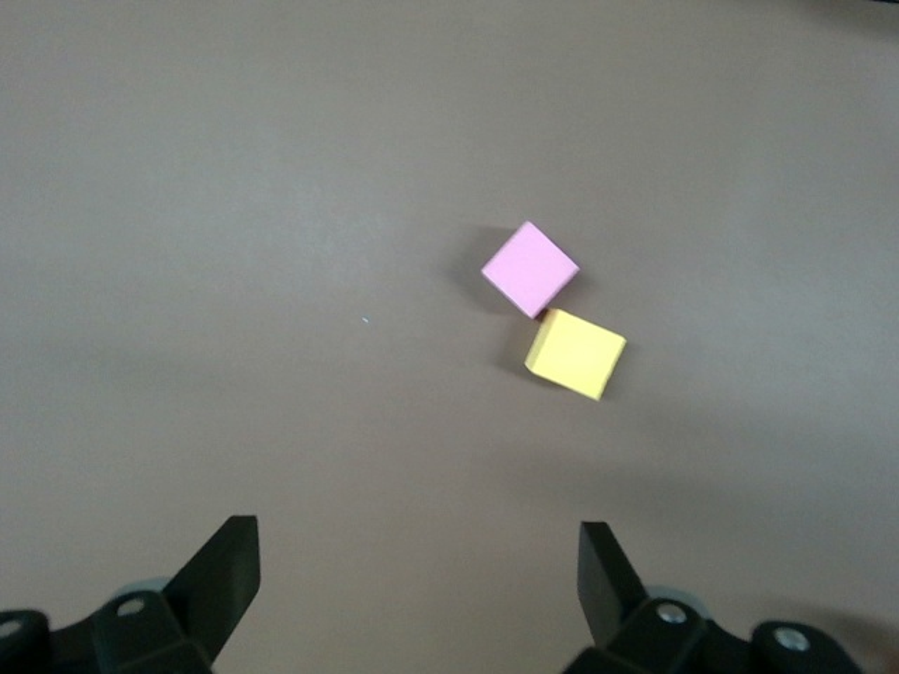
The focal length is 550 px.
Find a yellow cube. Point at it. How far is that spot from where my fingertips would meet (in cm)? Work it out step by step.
Where the fingertips would meet: at (419, 548), depth ≈ 16.4 cm
Yellow cube: at (576, 353), depth ≈ 47.6 cm
Forward = object depth - fingertip depth = 47.6 - 16.4 = 31.2 cm
Right of the fingertips ≈ 11.7 cm
Down from the fingertips ≈ -5.3 cm
Straight-line distance = √(forward² + right² + down²) = √(31.2² + 11.7² + (-5.3)²) = 33.7 cm
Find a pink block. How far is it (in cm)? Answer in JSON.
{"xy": [530, 267], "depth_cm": 46.8}
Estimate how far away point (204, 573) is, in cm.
11.8
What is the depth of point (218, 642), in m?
0.125
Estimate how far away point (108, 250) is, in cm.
54.5
